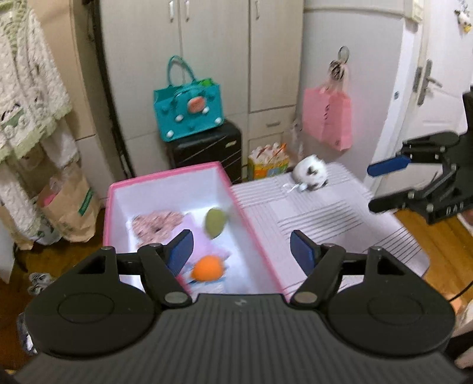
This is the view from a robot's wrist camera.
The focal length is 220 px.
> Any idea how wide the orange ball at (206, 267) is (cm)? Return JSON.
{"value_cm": 4.9}
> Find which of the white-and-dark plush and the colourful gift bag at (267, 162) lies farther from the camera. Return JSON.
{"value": "colourful gift bag"}
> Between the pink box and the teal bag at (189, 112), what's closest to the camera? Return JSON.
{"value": "pink box"}
